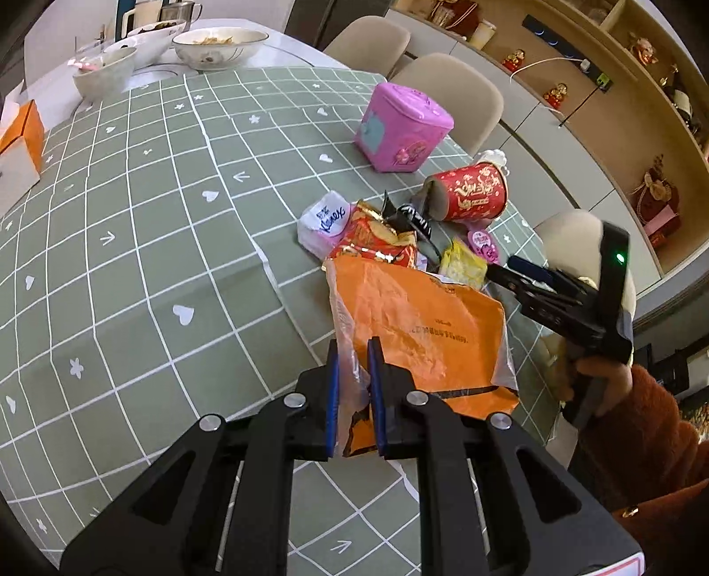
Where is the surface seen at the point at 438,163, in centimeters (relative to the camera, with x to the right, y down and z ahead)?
(13.1, -18.1, 36.9)

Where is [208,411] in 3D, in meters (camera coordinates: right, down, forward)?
(-0.088, 0.080, 0.137)

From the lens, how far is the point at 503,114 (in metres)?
0.786

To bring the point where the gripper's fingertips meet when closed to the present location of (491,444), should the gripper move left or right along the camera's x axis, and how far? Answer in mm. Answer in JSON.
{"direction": "right", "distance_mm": 38}

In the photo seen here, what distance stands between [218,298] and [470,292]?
7.14 inches

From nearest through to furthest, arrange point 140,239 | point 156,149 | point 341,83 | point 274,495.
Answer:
point 274,495, point 140,239, point 156,149, point 341,83

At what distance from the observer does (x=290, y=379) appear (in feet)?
0.547

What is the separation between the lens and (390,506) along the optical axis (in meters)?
0.144

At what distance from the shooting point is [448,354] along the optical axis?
15.5 cm

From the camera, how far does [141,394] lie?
0.404 ft

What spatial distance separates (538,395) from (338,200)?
0.299 meters

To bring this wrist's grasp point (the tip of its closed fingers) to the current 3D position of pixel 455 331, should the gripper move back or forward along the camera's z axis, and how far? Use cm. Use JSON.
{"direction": "forward", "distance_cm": 3.8}

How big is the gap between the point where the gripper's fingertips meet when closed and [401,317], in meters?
0.035

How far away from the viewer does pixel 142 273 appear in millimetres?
155

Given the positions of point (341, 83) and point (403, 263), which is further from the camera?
point (341, 83)

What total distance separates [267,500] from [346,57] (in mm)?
1399

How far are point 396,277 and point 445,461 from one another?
116 millimetres

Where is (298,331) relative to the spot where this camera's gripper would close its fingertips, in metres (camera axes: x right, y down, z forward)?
(-0.037, -0.001, 0.053)

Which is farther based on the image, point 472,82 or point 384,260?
point 472,82

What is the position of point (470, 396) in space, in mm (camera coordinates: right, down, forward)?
(75, 72, 149)

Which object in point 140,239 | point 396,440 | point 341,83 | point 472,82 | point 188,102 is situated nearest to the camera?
point 396,440

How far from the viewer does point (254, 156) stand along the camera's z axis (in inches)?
9.59

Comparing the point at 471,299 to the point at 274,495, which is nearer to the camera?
the point at 274,495

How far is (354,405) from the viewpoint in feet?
0.331

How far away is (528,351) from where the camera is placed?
0.258 metres

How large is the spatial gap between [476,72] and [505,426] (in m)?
1.048

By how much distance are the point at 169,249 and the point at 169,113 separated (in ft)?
0.707
